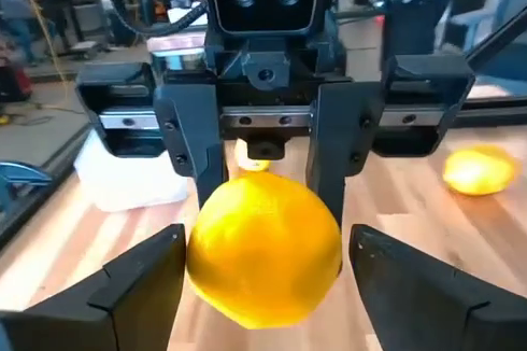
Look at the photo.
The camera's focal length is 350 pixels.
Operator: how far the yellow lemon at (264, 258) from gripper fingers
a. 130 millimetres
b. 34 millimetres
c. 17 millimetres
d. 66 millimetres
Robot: c. 17 millimetres
